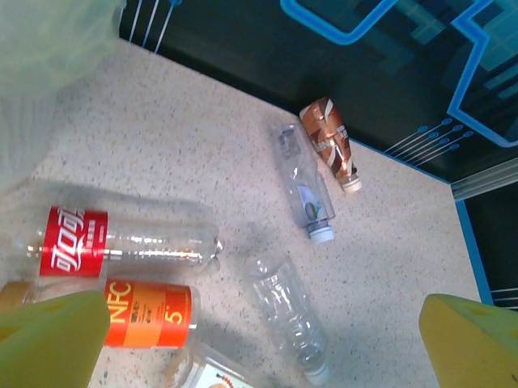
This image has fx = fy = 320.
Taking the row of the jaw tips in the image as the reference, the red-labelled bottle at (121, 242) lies above it.
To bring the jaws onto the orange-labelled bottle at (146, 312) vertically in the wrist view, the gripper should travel 5.5 inches down.
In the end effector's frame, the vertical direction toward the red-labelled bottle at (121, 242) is down.
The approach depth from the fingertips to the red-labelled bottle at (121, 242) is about 6.4 inches.
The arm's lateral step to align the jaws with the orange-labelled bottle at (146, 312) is 3.9 inches left.
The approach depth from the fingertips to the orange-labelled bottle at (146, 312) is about 4.8 inches.
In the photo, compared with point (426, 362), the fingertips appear higher.
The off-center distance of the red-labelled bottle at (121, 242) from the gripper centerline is 5.0 inches left.
